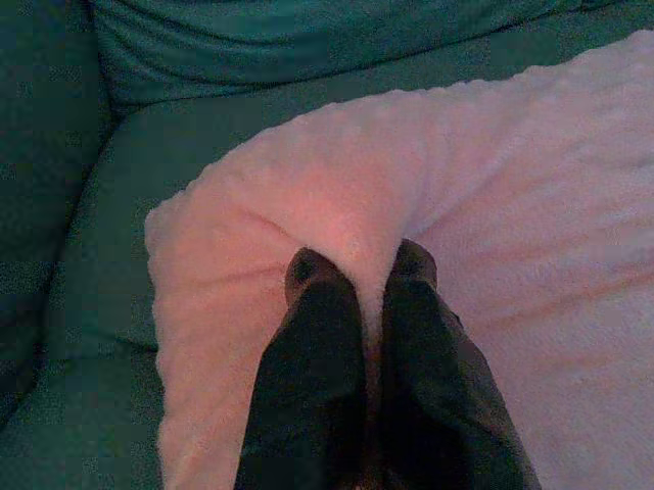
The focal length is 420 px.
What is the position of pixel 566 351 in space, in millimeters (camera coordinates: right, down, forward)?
(53, 24, 92)

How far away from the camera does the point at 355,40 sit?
0.36 meters

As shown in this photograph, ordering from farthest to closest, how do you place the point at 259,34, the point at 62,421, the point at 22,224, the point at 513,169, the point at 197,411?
the point at 259,34 → the point at 22,224 → the point at 62,421 → the point at 513,169 → the point at 197,411

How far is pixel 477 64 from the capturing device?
348mm

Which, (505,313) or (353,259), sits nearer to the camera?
(353,259)

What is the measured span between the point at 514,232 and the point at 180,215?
111mm

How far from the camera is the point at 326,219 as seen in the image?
94mm

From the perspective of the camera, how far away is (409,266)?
0.08m

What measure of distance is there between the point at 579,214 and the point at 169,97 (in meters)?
0.35

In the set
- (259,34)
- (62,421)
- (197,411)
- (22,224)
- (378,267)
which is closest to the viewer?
(378,267)

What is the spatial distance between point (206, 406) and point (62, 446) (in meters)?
0.12

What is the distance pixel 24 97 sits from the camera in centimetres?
25.9

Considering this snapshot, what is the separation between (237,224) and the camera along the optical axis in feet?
0.40

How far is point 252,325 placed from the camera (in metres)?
0.11

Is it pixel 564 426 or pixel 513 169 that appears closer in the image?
pixel 564 426

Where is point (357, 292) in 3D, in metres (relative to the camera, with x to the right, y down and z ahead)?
(0.005, 0.009, 0.075)

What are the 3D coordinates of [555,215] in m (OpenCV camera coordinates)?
(0.064, -0.008, 0.117)

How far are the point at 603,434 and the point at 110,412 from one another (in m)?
0.18

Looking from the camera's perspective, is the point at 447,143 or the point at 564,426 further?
the point at 447,143

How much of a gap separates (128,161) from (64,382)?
175 mm

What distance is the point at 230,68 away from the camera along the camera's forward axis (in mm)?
352

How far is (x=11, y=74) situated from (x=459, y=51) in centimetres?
33.9

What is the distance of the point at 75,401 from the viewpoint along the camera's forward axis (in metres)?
0.18
